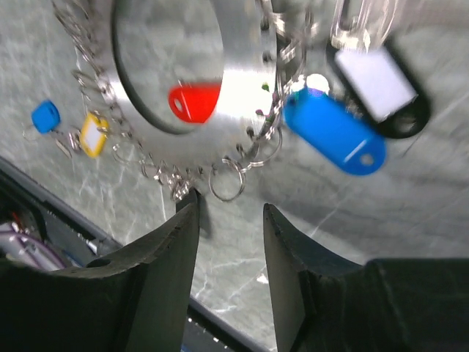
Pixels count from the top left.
how big is the blue key seen at (315, 116) lengthwise
Roughly is fine. Roughly 5 cm
What does the blue key seen at (315, 116) measure across? Roughly is fine. Roughly 2 cm
The red key seen at (193, 100) less wide than 1 cm? (Y/N) N
Distance from camera: which is greater, the red key seen at (193, 100) or the yellow-tagged key seen at (93, 138)? The yellow-tagged key
